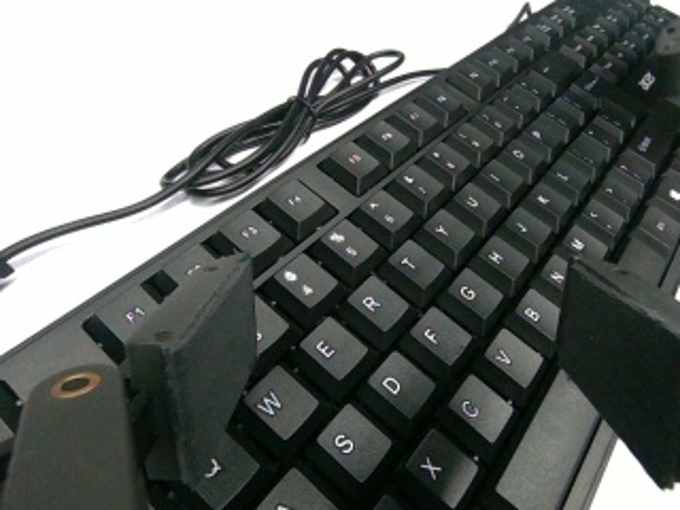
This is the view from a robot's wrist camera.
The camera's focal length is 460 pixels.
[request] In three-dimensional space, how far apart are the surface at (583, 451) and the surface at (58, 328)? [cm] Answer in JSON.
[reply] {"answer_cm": 13.6}
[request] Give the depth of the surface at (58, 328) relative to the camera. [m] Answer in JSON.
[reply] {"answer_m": 0.116}
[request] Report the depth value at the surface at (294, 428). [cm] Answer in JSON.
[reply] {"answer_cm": 10.7}
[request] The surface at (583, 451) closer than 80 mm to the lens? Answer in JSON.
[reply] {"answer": false}
